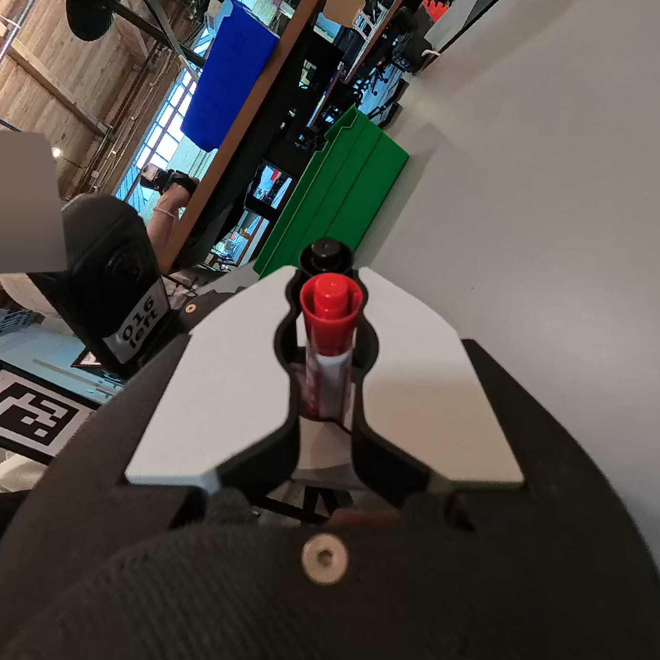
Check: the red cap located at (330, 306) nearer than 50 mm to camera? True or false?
False.

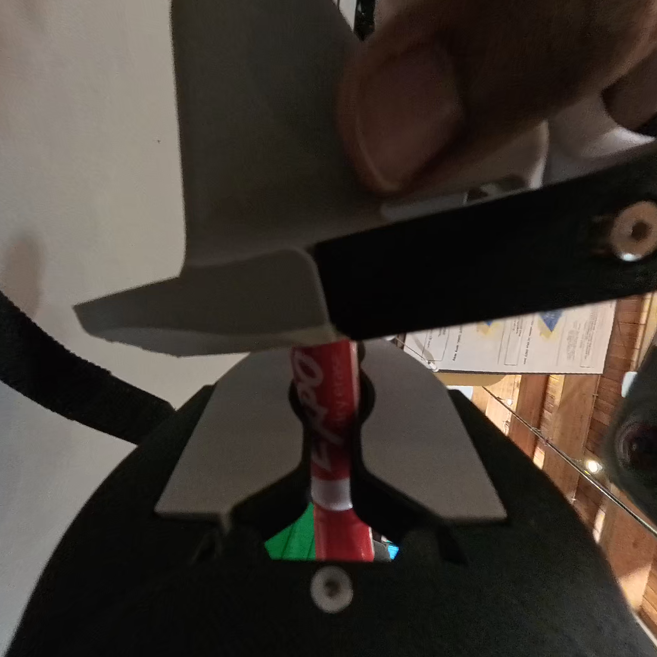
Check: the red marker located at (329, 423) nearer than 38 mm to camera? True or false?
False.

